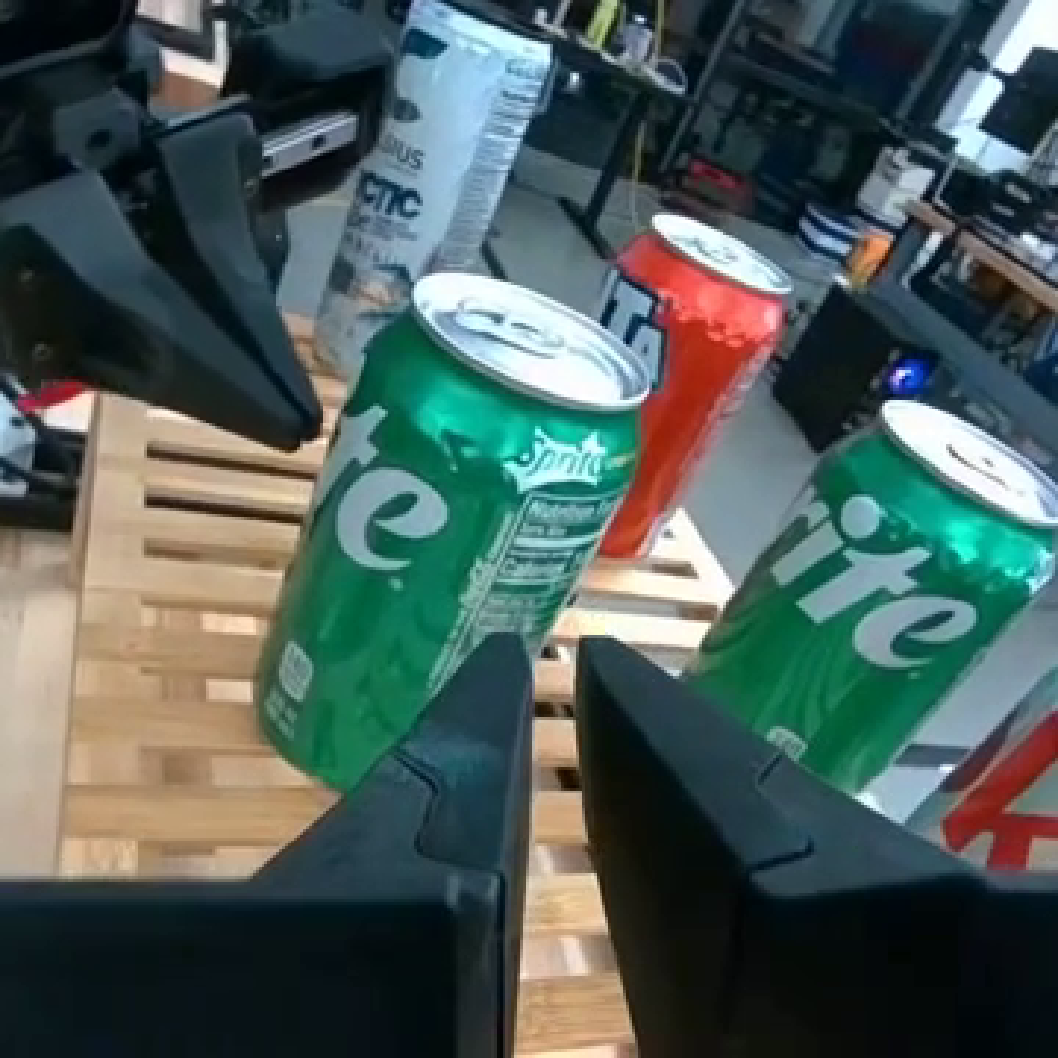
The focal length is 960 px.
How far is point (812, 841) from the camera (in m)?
0.06
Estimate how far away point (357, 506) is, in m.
0.20
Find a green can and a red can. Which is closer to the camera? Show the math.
Green can: at (909, 559), depth ≈ 23.3 cm
Red can: at (695, 304), depth ≈ 31.2 cm
Compare the depths: 23.3 < 31.2
Closer: green can
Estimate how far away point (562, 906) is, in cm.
23.9
